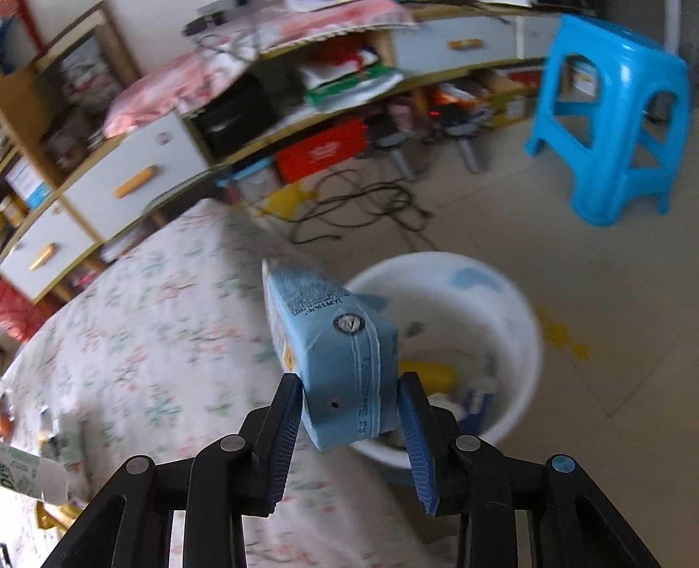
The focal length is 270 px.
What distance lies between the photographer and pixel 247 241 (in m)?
0.339

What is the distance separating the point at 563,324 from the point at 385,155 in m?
0.636

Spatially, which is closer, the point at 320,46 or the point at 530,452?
the point at 530,452

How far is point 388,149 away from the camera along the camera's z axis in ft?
2.305

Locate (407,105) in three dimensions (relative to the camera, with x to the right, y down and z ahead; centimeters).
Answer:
(16.9, -54.2, 73.3)

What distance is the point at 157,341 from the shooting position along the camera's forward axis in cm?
27.3

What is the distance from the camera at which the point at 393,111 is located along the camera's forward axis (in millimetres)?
738

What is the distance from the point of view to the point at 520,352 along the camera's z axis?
22.3cm

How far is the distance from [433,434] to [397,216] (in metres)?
0.632

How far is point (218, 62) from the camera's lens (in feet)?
1.525

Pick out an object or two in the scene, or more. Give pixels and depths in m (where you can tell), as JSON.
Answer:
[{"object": "blue plastic stool", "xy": [612, 109]}, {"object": "white waste bin", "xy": [515, 314], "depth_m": 0.226}, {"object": "light blue drink carton", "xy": [337, 358], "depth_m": 0.101}]

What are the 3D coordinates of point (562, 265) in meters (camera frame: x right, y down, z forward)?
(0.449, -0.060, 0.513)

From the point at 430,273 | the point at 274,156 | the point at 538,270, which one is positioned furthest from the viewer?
the point at 274,156

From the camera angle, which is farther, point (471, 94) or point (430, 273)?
point (471, 94)

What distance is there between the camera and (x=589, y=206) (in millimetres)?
521

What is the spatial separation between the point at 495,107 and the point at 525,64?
310 mm

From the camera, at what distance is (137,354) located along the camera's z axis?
27.0 centimetres

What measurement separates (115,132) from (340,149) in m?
0.610
